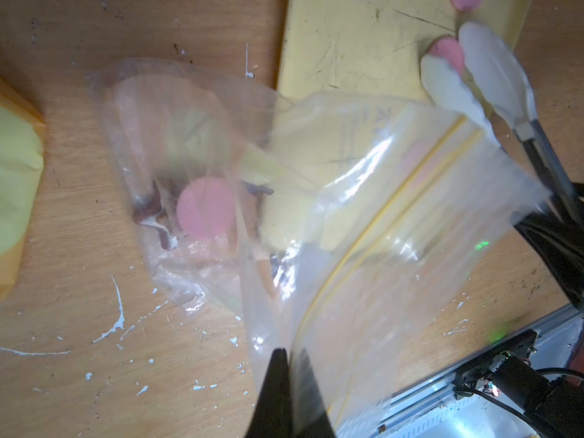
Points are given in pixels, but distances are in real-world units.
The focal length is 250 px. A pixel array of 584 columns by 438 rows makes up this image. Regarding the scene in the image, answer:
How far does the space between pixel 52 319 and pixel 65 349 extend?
0.028 metres

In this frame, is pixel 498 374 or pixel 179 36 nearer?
pixel 179 36

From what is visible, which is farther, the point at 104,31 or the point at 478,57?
the point at 478,57

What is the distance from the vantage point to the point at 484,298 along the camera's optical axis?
403mm

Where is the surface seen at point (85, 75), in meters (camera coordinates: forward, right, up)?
(0.140, -0.121, 0.079)

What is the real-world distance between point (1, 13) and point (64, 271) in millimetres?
140

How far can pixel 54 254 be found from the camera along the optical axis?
16.0cm

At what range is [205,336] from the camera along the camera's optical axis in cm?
22.6

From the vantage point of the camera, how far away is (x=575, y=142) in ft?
1.176

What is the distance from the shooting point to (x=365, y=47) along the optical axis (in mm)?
197

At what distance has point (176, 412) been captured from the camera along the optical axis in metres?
0.240

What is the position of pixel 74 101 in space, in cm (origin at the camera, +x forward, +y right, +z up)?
(14.1, -12.9, 6.5)

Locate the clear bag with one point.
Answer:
(362, 228)

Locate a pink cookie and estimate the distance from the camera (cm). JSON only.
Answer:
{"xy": [446, 50], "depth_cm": 21.8}

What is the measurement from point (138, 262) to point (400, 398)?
0.431 meters

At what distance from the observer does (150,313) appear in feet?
0.653

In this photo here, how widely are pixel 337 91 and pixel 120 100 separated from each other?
15.6 centimetres

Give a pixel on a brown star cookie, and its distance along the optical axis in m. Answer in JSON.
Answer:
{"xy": [153, 222], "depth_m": 0.178}

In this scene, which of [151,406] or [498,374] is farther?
[498,374]

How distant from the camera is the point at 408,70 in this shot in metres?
0.218
